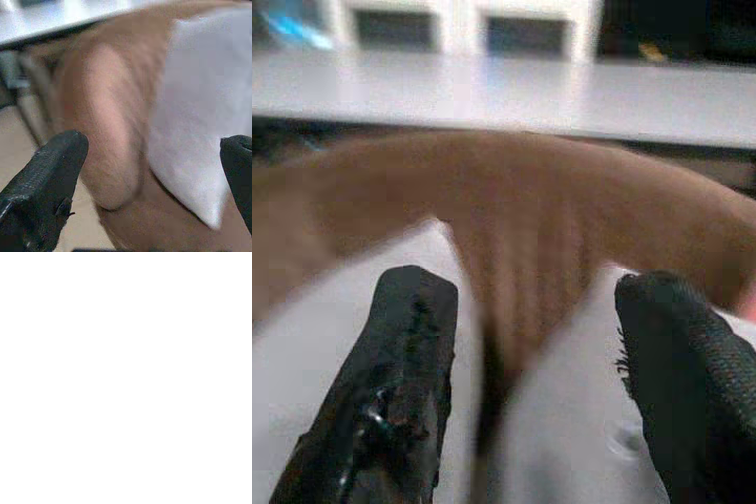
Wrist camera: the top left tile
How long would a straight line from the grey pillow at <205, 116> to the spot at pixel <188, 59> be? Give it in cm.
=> 11.9 cm
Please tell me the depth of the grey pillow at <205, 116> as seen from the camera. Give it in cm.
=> 40.6 cm
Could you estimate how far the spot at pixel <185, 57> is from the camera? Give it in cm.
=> 42.9 cm
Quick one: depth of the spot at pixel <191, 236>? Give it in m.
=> 0.438 m
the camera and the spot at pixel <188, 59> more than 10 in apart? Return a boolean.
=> True
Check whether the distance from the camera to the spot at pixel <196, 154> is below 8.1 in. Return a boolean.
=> False
